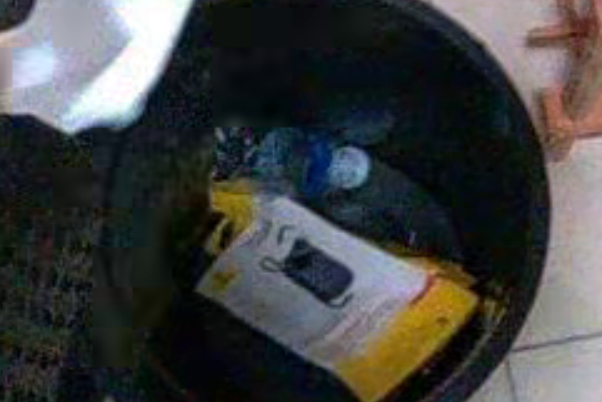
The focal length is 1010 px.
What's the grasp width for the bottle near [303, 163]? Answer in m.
approximately 0.040 m
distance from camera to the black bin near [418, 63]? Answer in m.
approximately 0.559 m
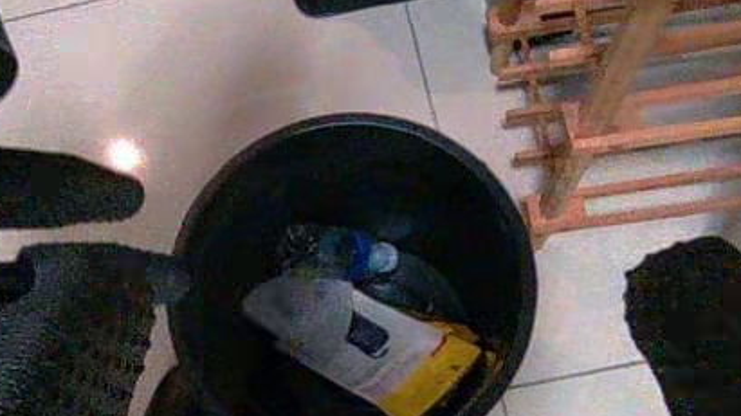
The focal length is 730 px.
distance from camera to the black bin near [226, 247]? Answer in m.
approximately 0.560 m
